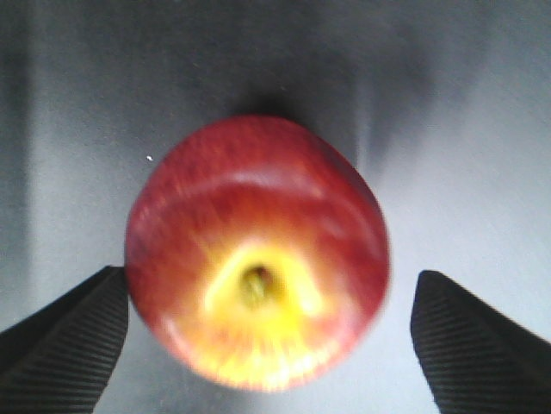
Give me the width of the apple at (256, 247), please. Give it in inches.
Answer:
~2.8in
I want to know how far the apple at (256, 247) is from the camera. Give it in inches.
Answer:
~4.2in
